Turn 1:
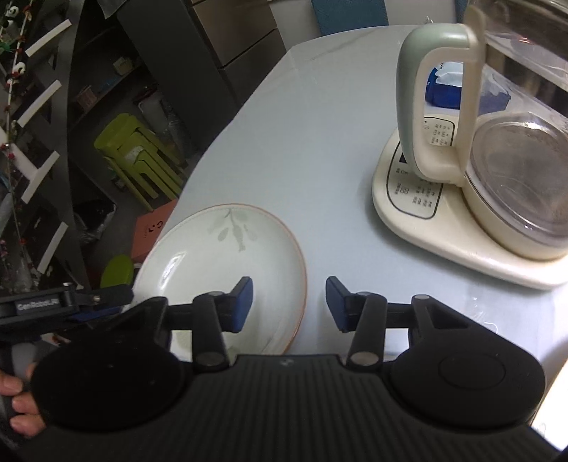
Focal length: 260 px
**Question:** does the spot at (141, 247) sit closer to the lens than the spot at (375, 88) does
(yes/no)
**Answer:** no

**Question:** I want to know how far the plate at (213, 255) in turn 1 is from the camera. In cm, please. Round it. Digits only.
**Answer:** 21

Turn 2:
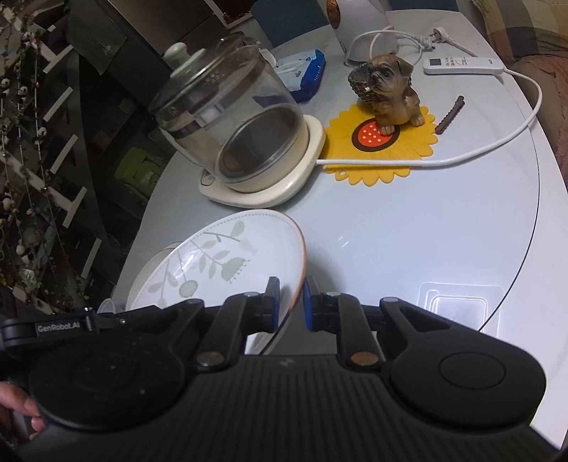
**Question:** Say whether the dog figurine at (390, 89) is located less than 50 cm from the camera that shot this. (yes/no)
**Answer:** yes

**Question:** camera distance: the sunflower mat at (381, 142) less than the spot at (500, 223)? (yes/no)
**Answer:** no

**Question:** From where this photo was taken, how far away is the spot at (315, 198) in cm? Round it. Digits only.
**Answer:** 34

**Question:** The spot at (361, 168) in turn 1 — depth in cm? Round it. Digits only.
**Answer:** 29

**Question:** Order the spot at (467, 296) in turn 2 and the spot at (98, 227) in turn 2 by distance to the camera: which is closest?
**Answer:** spot at (467, 296) in turn 2

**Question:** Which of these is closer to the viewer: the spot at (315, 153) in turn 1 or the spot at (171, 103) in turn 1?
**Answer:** spot at (315, 153) in turn 1

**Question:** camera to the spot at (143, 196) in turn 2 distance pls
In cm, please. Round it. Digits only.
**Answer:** 163

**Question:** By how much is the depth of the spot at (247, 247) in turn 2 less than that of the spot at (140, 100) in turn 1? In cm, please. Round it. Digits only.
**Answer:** 159

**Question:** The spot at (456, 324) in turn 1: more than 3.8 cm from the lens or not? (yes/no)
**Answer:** yes

